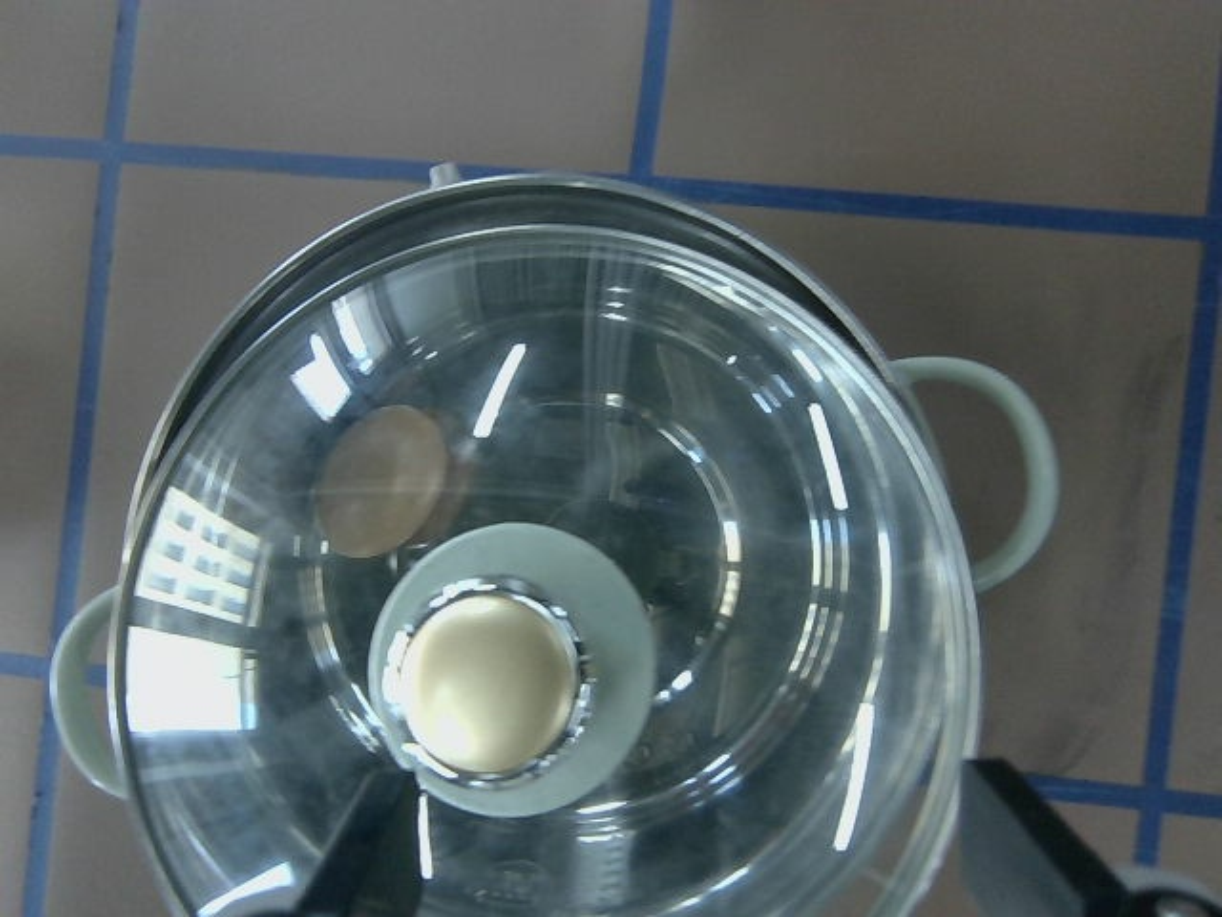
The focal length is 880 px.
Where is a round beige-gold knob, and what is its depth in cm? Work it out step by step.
Position in the image: (485, 686)
Opposite edges: (460, 768), (516, 600)
Apparent size = sqrt((516 - 460)^2 + (768 - 600)^2) = 177 px
Physical size ≈ 4.0 cm
Distance = focal length * physical size / apparent size = 880 * 4.0 / 177 = 19.9 cm
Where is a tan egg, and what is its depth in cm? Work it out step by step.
Position in the image: (396, 447)
Opposite edges: (344, 555), (416, 410)
Apparent size = sqrt((416 - 344)^2 + (555 - 410)^2) = 162 px
Physical size ≈ 5.3 cm
Distance = focal length * physical size / apparent size = 880 * 5.3 / 162 = 28.8 cm
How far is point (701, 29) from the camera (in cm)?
38.4
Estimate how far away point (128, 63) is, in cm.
40.6
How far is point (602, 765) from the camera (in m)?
0.219
